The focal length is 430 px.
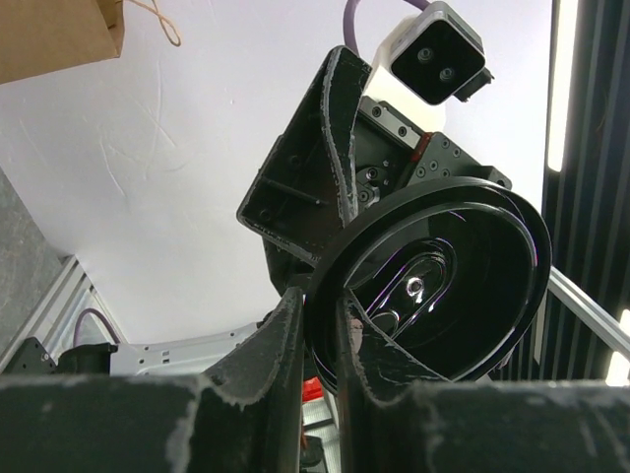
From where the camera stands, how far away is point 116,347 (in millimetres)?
536

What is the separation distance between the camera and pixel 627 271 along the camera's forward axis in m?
2.243

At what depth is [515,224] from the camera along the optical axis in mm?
138

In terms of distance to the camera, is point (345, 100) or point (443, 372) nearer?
point (443, 372)

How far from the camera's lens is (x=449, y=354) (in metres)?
0.167

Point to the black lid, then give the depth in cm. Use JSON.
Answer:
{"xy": [437, 286], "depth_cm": 15.8}

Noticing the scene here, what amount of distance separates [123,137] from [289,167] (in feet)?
1.944

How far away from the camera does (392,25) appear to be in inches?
26.79

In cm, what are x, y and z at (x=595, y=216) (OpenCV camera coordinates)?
(163.3, -11.8, 242.4)

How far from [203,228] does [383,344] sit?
0.753m

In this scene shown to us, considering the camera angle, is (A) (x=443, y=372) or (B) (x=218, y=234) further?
(B) (x=218, y=234)

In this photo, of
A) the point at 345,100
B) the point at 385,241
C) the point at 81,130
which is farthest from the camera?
the point at 81,130

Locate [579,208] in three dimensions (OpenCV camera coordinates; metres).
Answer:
(1.631, -0.173, 2.569)

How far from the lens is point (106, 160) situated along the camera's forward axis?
71.8 centimetres

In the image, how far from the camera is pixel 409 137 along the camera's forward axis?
24.9 cm

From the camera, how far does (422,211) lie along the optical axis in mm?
126

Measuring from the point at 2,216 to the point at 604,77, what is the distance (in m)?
2.550

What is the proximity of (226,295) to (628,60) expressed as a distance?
2.159 meters
